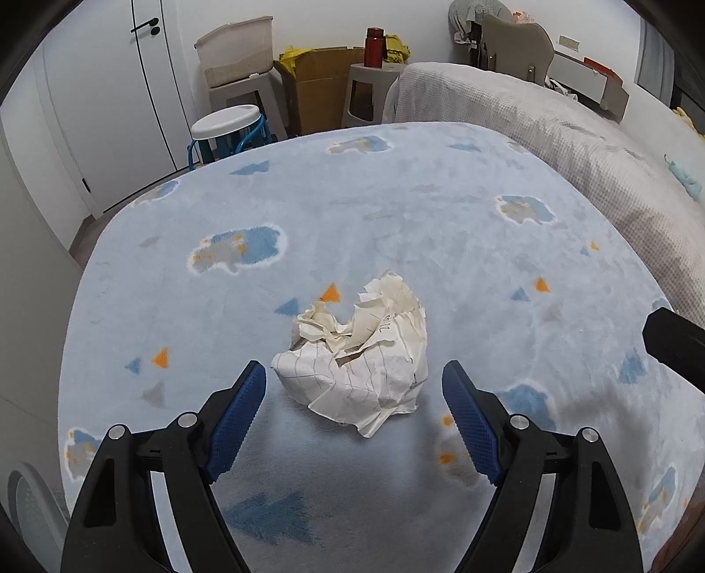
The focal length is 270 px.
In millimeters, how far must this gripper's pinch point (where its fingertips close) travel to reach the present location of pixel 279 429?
55

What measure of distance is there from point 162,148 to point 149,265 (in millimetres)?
1516

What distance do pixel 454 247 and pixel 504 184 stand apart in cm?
15.3

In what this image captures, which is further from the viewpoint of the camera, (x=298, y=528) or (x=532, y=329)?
(x=532, y=329)

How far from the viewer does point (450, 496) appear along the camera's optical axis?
11.0cm

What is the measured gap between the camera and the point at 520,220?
0.232 meters

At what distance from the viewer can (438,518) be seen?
10.3 centimetres

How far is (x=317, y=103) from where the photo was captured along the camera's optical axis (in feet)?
3.327

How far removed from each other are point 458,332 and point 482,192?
18.1 cm

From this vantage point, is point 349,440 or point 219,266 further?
point 219,266

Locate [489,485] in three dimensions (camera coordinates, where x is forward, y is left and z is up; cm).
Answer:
(11.0, -7.5, -10.2)

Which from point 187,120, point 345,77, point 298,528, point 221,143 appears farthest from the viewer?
point 187,120

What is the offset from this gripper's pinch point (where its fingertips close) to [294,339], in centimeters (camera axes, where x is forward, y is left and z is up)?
(0.4, 3.0, 1.5)

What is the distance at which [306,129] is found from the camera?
1.120m

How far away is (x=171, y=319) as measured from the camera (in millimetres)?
174

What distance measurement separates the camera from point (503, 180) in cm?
27.5

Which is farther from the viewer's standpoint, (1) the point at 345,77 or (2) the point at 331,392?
(1) the point at 345,77

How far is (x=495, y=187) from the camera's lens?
10.39 inches

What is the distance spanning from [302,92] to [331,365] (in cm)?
130.0

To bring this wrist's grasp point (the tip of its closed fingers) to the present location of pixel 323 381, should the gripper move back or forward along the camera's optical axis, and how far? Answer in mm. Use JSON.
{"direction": "back", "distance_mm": 22}

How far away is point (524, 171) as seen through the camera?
0.974 ft

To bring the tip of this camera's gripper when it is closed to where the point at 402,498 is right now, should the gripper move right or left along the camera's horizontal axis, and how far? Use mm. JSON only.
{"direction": "right", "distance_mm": 25}

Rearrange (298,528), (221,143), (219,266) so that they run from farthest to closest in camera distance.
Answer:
(221,143), (219,266), (298,528)

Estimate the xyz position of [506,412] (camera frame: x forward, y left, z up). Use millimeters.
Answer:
(78, -53, -39)

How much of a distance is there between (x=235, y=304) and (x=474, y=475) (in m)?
0.188

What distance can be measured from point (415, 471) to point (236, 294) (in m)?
0.165

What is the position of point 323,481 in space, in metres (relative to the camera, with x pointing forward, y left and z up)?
(0.118, 0.016, -0.094)
